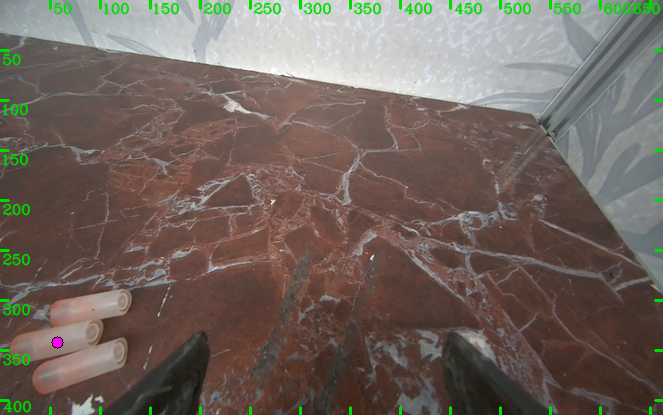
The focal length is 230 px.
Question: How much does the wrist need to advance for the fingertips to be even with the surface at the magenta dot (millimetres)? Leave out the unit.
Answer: 29

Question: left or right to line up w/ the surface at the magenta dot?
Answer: left

